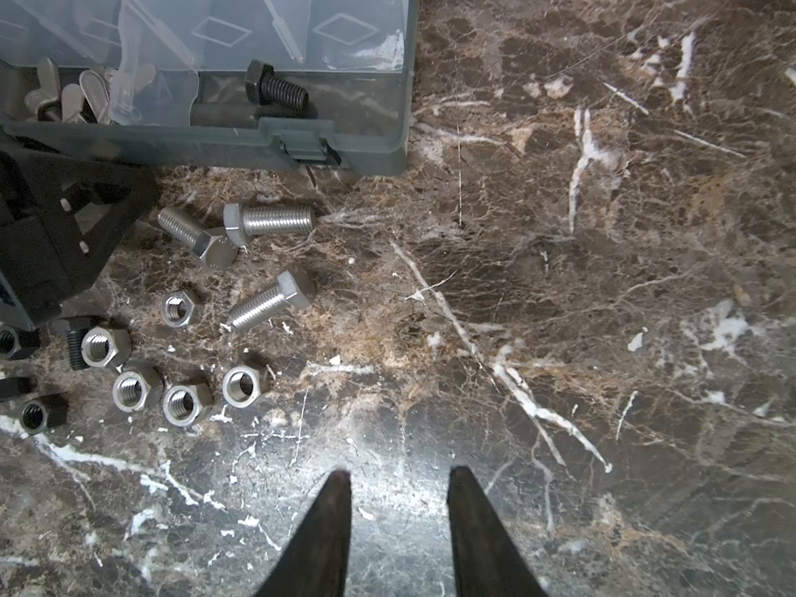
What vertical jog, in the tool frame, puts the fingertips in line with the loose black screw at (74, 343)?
0.033 m down.

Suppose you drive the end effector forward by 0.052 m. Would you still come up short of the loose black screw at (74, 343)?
Yes.

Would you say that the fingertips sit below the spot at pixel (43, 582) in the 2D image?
No.

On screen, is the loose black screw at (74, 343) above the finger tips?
Yes.

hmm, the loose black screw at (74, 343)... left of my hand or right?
Left.

